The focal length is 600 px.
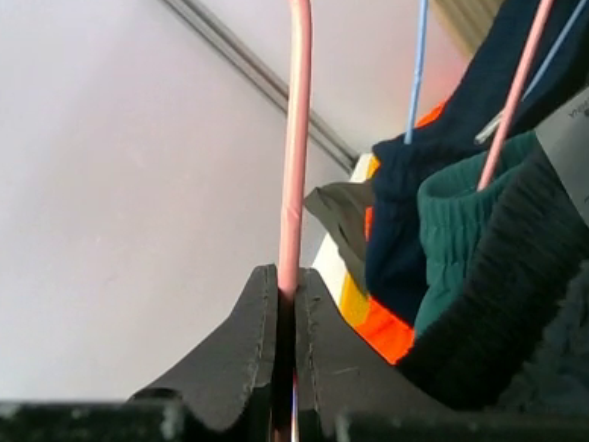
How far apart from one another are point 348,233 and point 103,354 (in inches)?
14.52

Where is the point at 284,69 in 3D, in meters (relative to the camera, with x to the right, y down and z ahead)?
(-0.016, -0.218, 0.880)

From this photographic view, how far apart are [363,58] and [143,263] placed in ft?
1.339

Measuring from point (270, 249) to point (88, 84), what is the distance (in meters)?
0.379

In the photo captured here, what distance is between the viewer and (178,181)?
895mm

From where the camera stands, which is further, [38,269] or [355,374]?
[38,269]

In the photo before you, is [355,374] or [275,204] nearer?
[355,374]

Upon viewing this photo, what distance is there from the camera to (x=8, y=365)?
2.375 feet

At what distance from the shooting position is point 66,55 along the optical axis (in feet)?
2.615

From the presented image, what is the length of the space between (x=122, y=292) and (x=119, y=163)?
0.588 ft

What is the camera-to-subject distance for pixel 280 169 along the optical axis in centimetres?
101.9

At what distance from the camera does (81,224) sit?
797 millimetres

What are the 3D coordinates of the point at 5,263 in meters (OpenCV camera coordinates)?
(-0.358, 0.052, 0.730)

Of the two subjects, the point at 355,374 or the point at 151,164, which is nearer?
the point at 355,374

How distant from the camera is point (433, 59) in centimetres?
70.0

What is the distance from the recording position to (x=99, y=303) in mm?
805

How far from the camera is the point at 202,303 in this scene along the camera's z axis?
90.9 centimetres
